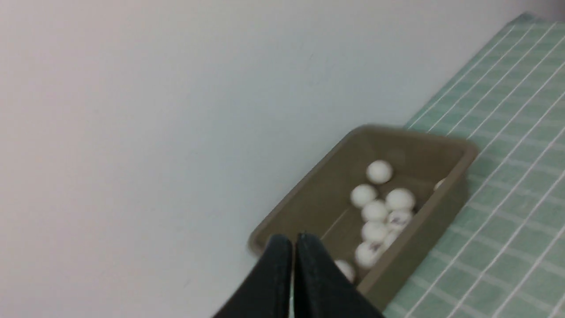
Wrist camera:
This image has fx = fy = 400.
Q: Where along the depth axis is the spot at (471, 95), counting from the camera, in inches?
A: Depth: 27.0 in.
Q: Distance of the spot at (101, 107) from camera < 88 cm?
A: yes
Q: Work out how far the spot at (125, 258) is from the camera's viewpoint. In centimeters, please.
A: Maybe 52.2 cm.
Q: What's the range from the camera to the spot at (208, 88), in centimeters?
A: The depth is 51.7 cm.
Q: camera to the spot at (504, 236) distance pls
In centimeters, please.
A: Close to 46.8 cm.
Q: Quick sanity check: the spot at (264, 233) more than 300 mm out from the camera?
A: yes
